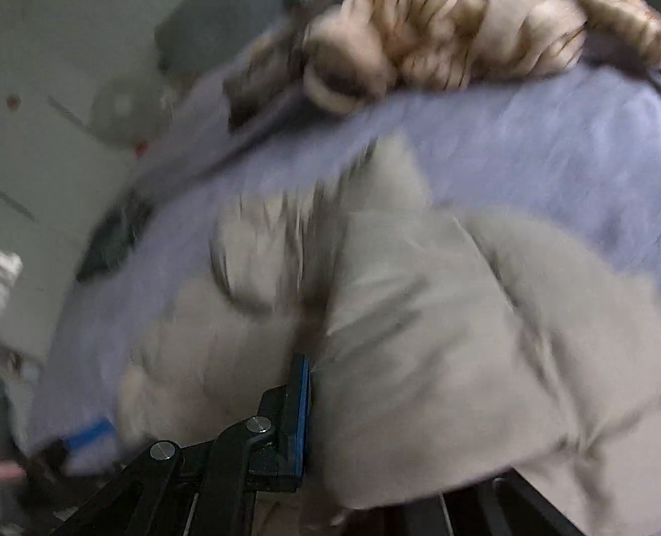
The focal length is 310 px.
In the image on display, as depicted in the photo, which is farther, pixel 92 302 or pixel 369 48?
pixel 92 302

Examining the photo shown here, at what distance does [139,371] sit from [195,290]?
0.153 metres

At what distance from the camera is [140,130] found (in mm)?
1729

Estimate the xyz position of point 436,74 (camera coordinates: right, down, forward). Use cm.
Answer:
(14.3, -25.9, 34.2)

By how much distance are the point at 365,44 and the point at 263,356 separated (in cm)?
35.4

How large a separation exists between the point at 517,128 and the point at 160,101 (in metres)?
2.092

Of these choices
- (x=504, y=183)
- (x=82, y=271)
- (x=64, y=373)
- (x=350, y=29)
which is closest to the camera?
(x=504, y=183)

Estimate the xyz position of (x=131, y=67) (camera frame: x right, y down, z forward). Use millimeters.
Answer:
(-1201, -1271, 1330)

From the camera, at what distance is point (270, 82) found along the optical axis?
15.70 inches

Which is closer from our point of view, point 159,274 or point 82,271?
point 159,274

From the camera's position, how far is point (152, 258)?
21.11 inches

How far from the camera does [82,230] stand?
1.496 metres

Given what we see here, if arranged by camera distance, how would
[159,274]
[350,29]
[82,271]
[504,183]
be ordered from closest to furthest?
[504,183], [350,29], [159,274], [82,271]

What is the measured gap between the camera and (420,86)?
380 millimetres

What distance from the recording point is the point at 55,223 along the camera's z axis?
1.316 metres

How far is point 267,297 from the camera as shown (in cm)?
27.5

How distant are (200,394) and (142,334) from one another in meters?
0.206

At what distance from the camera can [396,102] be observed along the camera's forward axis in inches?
15.61

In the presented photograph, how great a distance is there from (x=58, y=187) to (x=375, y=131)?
198.3 centimetres

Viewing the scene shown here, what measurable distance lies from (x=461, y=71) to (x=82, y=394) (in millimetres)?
897

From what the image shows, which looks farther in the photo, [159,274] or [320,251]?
[159,274]

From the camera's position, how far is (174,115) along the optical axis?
1.064m

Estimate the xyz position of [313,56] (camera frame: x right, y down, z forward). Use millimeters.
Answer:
(-20, -294, 360)
